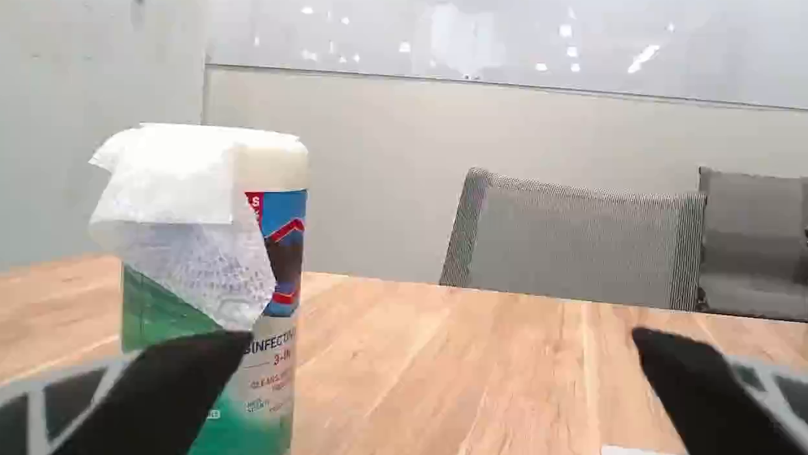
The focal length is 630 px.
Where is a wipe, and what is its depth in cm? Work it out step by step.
Location: (171, 212)
Edge pixels: (109, 251), (254, 212)
Size in pixels = sqrt((254 - 109)^2 + (251 - 212)^2) = 150 px
Physical size ≈ 7.7 cm
Depth = focal length * physical size / size in pixels = 630 * 7.7 / 150 = 32.3 cm
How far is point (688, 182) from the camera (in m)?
2.54
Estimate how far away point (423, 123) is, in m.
2.78
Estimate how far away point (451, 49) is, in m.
2.75
